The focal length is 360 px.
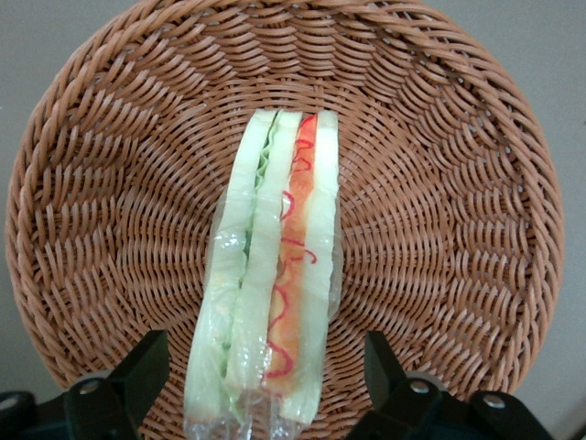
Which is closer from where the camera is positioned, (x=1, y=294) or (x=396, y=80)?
(x=396, y=80)

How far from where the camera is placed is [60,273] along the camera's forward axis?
8.11 inches

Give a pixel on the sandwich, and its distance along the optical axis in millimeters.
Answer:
(273,275), 134 millimeters

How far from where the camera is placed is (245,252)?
13.6cm

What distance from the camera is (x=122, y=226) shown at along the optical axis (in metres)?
0.229

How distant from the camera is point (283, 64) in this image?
198 millimetres

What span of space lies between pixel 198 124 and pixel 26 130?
85mm

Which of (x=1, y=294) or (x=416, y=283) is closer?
(x=416, y=283)

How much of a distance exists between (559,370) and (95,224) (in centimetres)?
33.4

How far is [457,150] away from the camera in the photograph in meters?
0.194

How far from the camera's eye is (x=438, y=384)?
0.353 feet

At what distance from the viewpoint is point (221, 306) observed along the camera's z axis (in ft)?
0.413

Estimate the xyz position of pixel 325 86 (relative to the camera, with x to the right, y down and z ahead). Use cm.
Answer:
(1.7, -8.0, 20.5)

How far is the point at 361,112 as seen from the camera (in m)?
0.207

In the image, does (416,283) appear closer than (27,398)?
No

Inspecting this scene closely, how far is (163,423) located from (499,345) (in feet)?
0.689

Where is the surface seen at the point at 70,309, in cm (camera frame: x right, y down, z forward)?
(-13.6, 5.1, 21.2)

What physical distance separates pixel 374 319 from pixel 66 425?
18.1 cm
